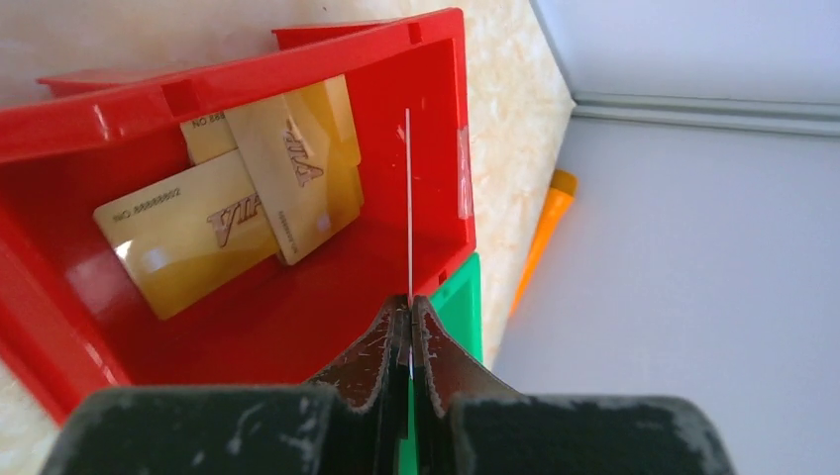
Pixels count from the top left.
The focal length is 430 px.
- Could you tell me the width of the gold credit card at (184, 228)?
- Approximately 2.3 inches
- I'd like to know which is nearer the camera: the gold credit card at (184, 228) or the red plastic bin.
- The red plastic bin
